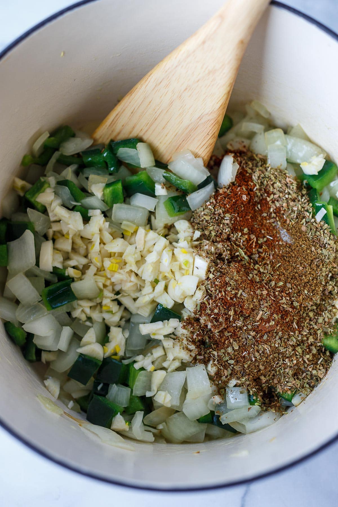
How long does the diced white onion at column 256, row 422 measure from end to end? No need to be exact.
25 mm
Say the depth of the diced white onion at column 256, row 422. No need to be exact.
287 mm
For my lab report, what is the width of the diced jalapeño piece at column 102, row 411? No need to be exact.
16 mm
